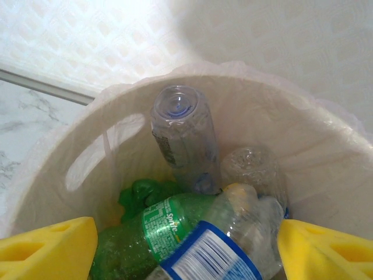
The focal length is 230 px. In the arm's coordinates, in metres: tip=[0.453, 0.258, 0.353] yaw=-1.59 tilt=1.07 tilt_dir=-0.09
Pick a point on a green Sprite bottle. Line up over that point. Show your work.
Green Sprite bottle: at (154, 230)
Where the gripper would land: (176, 258)
Error right in the picture ≈ -0.015 m
Error up in the picture ≈ 0.028 m
Picture right, in the arm's axes = (cos(yaw), sin(yaw)) = (cos(-1.59), sin(-1.59)) = (-0.019, -1.000)
Picture up, in the arm's axes = (-sin(yaw), cos(yaw)) = (1.000, -0.019)
Move = error right × picture right + error up × picture up = -0.015 × (-0.019, -1.000) + 0.028 × (1.000, -0.019) = (0.028, 0.014) m
Goal = tip + move = (0.453, 0.258) + (0.028, 0.014) = (0.481, 0.272) m
Distance to move = √(0.028² + 0.014²) = 0.031 m
Lined up to begin with (within 0.02 m)? 0.031 ≥ 0.02, so no
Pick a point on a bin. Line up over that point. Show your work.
Bin: at (332, 146)
Where the gripper would land: (176, 258)
Error right in the picture ≈ 0.137 m
Error up in the picture ≈ 0.093 m
Picture right, in the arm's axes = (cos(yaw), sin(yaw)) = (cos(-1.59), sin(-1.59)) = (-0.019, -1.000)
Picture up, in the arm's axes = (-sin(yaw), cos(yaw)) = (1.000, -0.019)
Move = error right × picture right + error up × picture up = 0.137 × (-0.019, -1.000) + 0.093 × (1.000, -0.019) = (0.090, -0.139) m
Goal = tip + move = (0.453, 0.258) + (0.090, -0.139) = (0.543, 0.119) m
Distance to move = √(0.090² + (-0.139)²) = 0.166 m
Lined up to begin with (within 0.02 m)? 0.166 ≥ 0.02, so no
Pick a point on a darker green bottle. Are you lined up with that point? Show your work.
Darker green bottle: at (140, 195)
Where the gripper would land: (176, 258)
Error right in the picture ≈ -0.034 m
Error up in the picture ≈ 0.076 m
Picture right, in the arm's axes = (cos(yaw), sin(yaw)) = (cos(-1.59), sin(-1.59)) = (-0.019, -1.000)
Picture up, in the arm's axes = (-sin(yaw), cos(yaw)) = (1.000, -0.019)
Move = error right × picture right + error up × picture up = -0.034 × (-0.019, -1.000) + 0.076 × (1.000, -0.019) = (0.077, 0.033) m
Goal = tip + move = (0.453, 0.258) + (0.077, 0.033) = (0.530, 0.291) m
Distance to move = √(0.077² + 0.033²) = 0.084 m
Lined up (within 0.02 m)? 0.084 ≥ 0.02, so no
